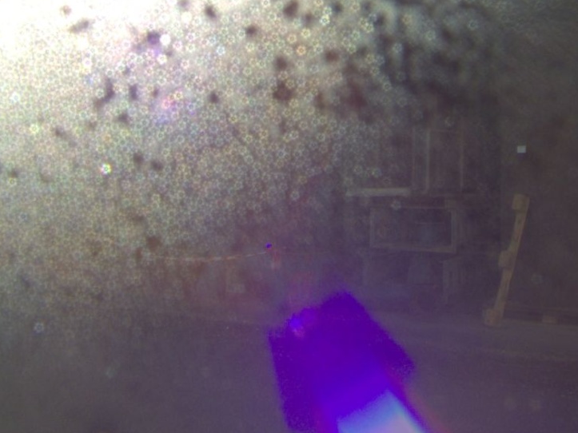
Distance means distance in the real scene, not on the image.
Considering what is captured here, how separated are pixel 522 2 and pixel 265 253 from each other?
9913mm

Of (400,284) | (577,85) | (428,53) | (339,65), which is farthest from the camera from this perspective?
(339,65)

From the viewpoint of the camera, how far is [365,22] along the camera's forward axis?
17596mm

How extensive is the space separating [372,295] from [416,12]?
1019 centimetres

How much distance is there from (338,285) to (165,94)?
596 inches

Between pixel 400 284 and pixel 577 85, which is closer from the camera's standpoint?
pixel 577 85

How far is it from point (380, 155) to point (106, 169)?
47.7 ft

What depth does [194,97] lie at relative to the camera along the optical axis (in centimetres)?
2361

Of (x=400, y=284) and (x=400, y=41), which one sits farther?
(x=400, y=41)

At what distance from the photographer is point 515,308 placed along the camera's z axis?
752 cm

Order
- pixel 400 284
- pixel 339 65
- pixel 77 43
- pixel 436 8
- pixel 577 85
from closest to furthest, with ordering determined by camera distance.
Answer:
pixel 577 85
pixel 400 284
pixel 436 8
pixel 77 43
pixel 339 65

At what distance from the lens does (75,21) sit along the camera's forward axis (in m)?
18.3

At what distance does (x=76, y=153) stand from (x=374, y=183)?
521 inches

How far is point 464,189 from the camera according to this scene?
875 cm

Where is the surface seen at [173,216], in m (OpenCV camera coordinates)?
(-2.17, 0.01, 14.54)

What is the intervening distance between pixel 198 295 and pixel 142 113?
18.0m

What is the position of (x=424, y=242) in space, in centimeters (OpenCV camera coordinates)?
(136, 24, 814)

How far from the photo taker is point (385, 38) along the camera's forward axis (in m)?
16.3

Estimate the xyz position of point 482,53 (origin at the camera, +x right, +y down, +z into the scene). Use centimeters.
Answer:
(475, -393, 1979)

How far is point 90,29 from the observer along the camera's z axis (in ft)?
63.0

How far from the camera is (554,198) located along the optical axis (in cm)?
731

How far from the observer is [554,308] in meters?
7.33

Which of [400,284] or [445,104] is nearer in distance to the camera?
[400,284]
